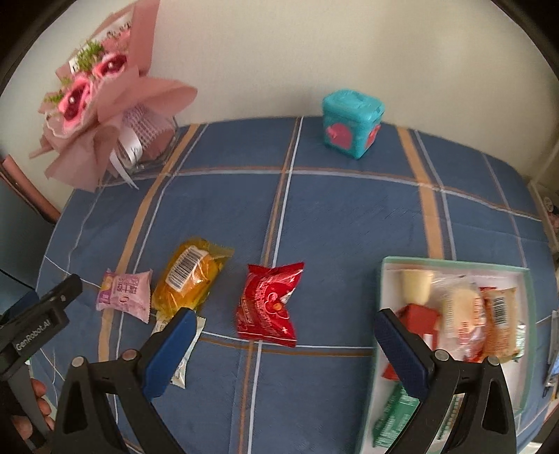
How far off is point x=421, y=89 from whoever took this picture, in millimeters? 253 mm.
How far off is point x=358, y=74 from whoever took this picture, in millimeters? 270 mm.
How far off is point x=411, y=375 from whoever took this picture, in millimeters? 61 mm.
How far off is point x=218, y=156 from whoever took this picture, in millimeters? 331 mm.
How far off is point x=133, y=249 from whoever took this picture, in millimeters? 269 mm.
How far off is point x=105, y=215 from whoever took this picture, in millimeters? 311 mm.
